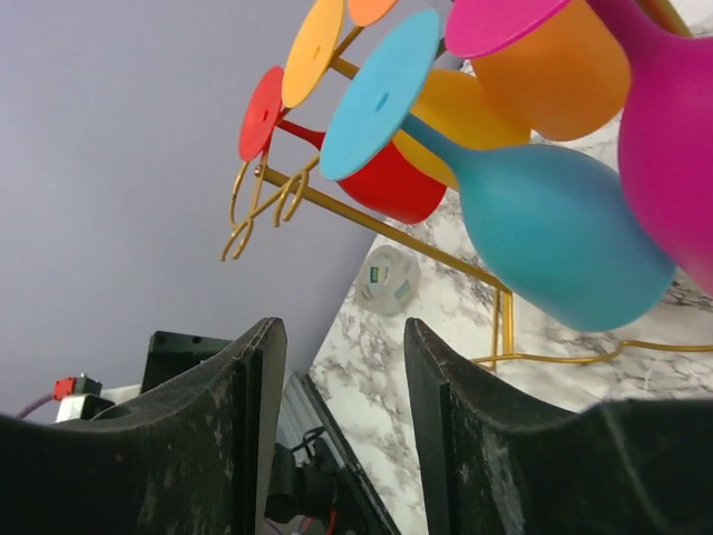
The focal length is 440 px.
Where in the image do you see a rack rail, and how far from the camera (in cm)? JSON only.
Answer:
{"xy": [368, 223], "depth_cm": 36.0}

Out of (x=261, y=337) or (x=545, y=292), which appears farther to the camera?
(x=545, y=292)

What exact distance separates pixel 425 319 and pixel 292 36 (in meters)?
0.51

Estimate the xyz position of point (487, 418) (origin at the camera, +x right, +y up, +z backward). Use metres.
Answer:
(0.019, -0.022, -0.064)

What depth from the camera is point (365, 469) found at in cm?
61.8

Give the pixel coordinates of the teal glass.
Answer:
(557, 234)

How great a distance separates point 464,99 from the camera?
297mm

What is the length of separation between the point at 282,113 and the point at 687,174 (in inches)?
9.52

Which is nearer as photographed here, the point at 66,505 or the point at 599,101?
the point at 66,505

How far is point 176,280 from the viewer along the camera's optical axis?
754 millimetres

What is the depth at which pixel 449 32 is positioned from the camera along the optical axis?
13.4 cm

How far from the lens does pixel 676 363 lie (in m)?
0.35

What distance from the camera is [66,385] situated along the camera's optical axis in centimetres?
36.9

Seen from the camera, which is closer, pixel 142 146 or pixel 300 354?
pixel 142 146

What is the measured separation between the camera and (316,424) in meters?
0.77

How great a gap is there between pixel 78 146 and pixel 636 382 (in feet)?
2.50

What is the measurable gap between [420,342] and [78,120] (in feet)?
2.33

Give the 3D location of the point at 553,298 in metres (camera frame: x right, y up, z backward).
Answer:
(0.093, -0.013, -0.210)

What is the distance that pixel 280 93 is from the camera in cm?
31.8
